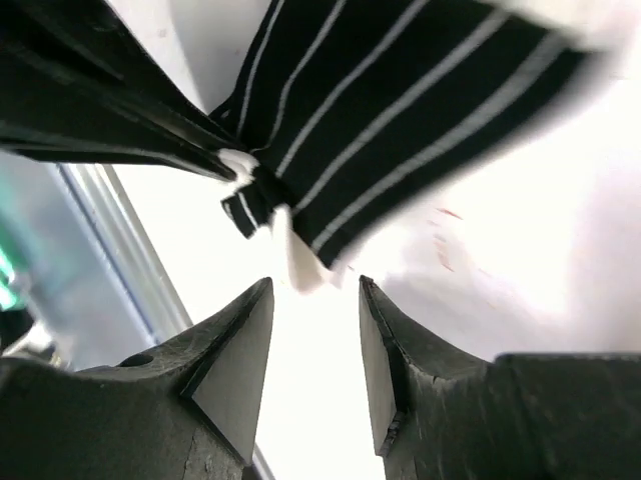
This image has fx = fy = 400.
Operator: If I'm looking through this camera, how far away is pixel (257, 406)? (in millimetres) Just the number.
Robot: 121
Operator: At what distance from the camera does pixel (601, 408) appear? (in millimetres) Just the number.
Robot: 31
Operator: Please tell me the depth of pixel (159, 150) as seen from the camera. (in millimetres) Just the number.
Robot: 132
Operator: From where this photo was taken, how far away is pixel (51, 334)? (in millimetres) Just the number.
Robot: 637
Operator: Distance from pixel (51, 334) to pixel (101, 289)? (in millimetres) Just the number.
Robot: 359
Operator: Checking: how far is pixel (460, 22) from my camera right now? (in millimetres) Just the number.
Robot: 100
